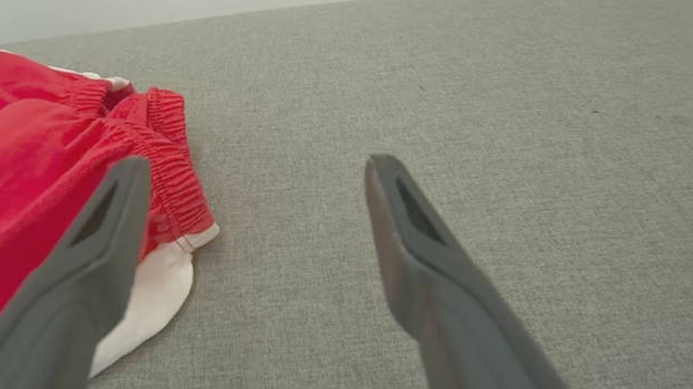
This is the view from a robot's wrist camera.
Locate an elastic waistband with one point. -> (173,159)
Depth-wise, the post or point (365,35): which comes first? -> No post in view.
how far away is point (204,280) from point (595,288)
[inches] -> Around 5.8 in.
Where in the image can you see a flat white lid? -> Not visible.
